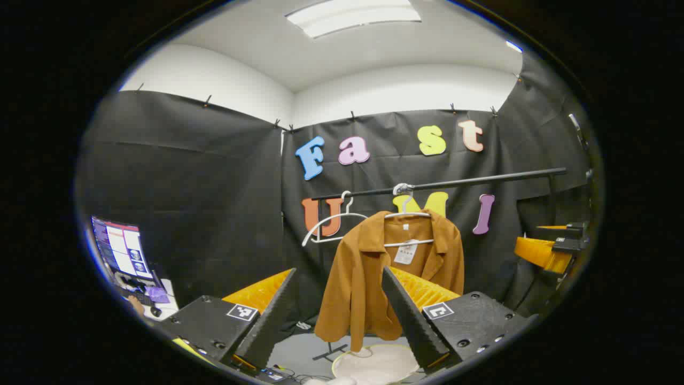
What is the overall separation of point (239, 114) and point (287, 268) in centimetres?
135.4

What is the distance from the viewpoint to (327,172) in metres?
1.160

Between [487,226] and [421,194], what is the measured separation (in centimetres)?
48.5

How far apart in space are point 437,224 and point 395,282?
0.360m

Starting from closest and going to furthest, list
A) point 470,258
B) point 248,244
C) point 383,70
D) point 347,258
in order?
1. point 347,258
2. point 470,258
3. point 248,244
4. point 383,70

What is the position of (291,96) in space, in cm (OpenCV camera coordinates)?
(-76.9, -160.0, 198.6)

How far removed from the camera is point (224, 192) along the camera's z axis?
0.872 meters

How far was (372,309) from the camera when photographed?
15.35 inches

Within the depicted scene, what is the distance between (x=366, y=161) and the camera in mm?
1079

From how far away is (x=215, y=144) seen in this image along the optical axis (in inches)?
32.60

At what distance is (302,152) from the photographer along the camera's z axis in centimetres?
125.4

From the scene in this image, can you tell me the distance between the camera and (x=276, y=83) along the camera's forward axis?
69.59 inches

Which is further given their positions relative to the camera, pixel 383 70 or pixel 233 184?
pixel 383 70

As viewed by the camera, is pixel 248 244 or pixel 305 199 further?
pixel 305 199

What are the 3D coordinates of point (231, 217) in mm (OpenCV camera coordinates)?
(-698, 148, 888)

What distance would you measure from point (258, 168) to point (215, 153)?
35.4 centimetres

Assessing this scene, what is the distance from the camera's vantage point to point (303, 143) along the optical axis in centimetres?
126.7
